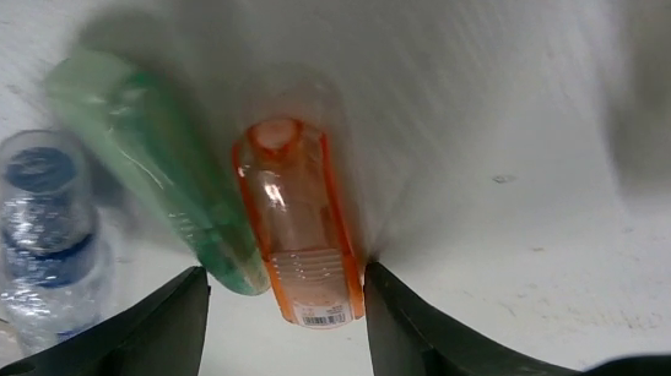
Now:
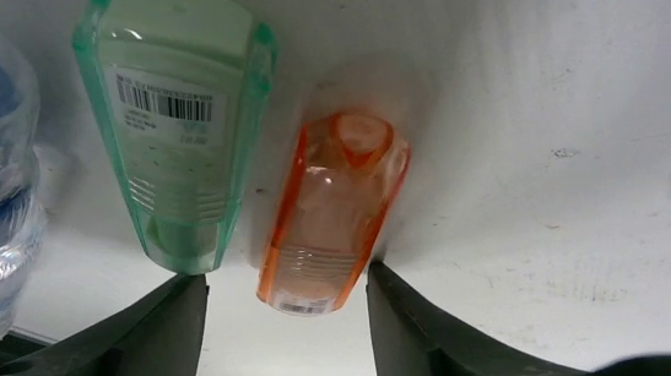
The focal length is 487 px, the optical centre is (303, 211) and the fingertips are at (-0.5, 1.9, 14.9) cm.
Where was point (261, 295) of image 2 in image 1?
[286, 315]
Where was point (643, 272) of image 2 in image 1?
[662, 292]
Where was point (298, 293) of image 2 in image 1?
[309, 302]
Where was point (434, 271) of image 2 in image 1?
[449, 299]
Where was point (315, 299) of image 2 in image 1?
[328, 306]
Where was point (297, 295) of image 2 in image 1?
[310, 305]
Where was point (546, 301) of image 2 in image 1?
[581, 330]
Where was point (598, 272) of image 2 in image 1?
[614, 295]
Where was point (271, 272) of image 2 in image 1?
[279, 287]
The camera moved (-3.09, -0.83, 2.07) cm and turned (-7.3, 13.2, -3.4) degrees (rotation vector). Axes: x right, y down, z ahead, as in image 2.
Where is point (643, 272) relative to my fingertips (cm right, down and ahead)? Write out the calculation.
Match in image 1: (662, 292)
Lens distortion: small
Without the rotation = (662, 292) rotated by (7.3, -13.2, 3.4) degrees = (505, 238)
Disparity in x = 505 - 643 = -138 px
Pixels from centre = 505 - 303 = 202 px
Depth = (focal length × move right - pixels from centre × move ahead) / disparity = (487 × (-3.09) - 202 × 2.07) / (-138) = (-1504.83 - 418.14) / (-138) = -1922.97 / (-138) = 13.9 cm
Right of the camera ≈ 9.9 cm
Down from the camera ≈ 1.8 cm
Offset = (right, down, depth) - fingertips = (9.9, 1.8, 13.9) - (-0.5, 1.9, 14.9) = (10.4, -0.1, -1.0) cm
Between the fingers? no
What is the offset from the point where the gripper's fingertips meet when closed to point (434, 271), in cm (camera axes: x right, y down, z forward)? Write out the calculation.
Match in image 1: (449, 299)
Lens distortion: small
Without the rotation = (449, 299) rotated by (7.3, -13.2, 3.4) degrees = (328, 238)
Disparity in x = 328 - 434 = -106 px
Pixels from centre = 328 - 303 = 25 px
Depth = (focal length × move right - pixels from centre × move ahead) / disparity = (487 × (-3.09) - 25 × 2.07) / (-106) = (-1504.83 - 51.75) / (-106) = -1556.58 / (-106) = 14.7 cm
Right of the camera = (x - centre x) × depth / focal length = (434 - 303) × 14.7 / 487 = 4.0 cm
Down from the camera = (y - centre y) × depth / focal length = (271 - 211) × 14.7 / 487 = 1.8 cm
Offset = (right, down, depth) - fingertips = (4.0, 1.8, 14.7) - (-0.5, 1.9, 14.9) = (4.5, -0.1, -0.2) cm
Between the fingers? maybe
